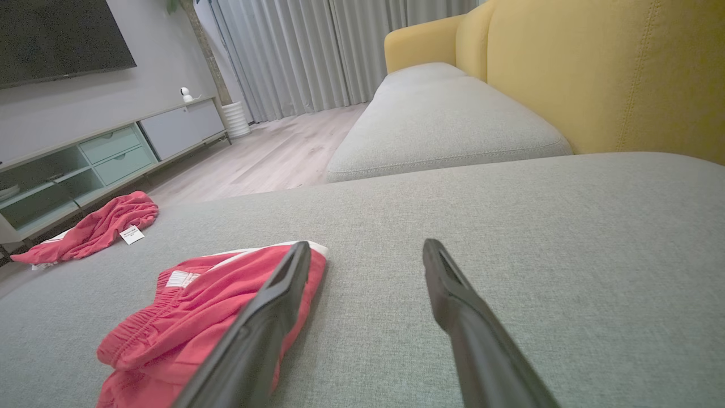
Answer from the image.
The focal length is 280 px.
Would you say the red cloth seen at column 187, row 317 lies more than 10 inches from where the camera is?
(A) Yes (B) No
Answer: B
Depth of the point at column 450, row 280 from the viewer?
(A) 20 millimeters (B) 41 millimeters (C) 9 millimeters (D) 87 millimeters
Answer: D
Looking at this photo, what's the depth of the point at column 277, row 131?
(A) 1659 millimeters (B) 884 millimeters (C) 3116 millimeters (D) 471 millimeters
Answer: C
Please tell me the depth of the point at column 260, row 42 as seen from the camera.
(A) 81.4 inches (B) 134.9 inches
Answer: B
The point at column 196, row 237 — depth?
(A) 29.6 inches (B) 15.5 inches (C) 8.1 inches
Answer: B
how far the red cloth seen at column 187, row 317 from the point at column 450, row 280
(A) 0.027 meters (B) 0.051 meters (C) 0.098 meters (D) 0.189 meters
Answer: D
